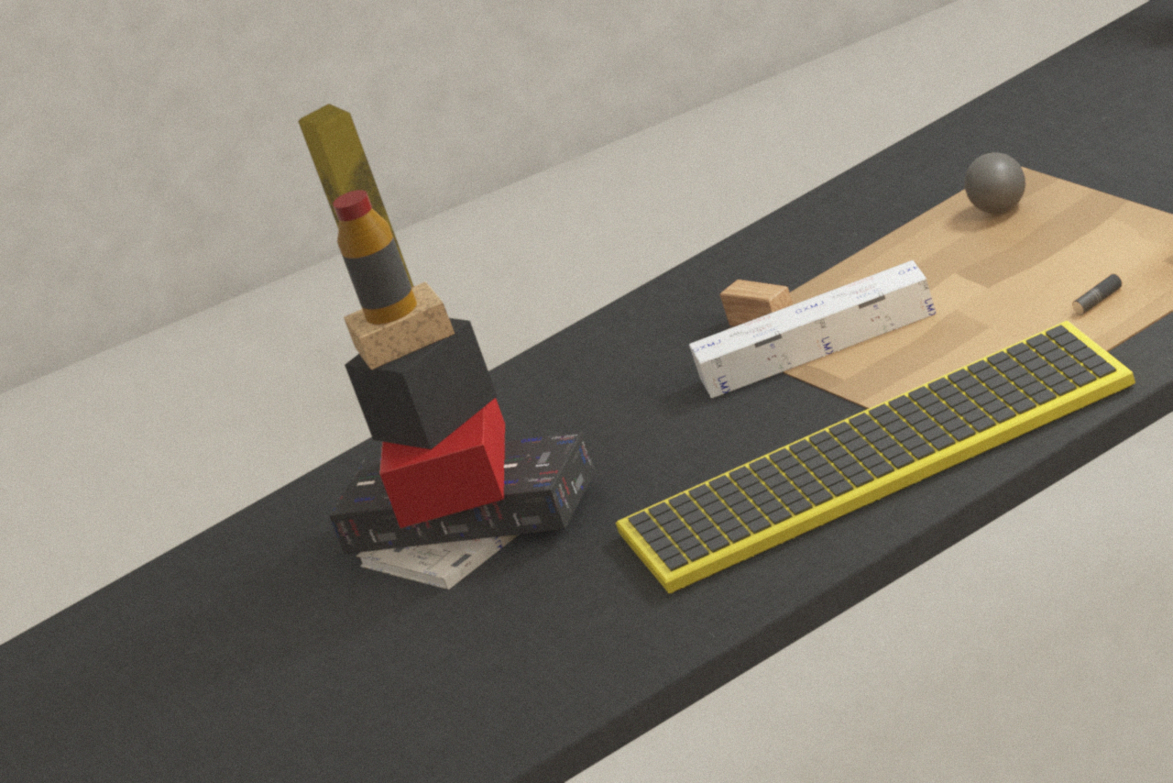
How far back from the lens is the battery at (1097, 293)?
Around 11.1 ft.
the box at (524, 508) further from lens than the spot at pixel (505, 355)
No.
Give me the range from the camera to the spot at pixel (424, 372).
Around 10.8 ft.
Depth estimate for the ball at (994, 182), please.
Around 11.8 ft.
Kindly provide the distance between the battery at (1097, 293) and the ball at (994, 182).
Around 0.7 ft.
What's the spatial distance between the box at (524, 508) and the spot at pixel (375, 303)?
Around 0.7 ft.
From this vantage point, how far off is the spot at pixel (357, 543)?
Around 11.1 ft.
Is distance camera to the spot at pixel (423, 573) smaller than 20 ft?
Yes.
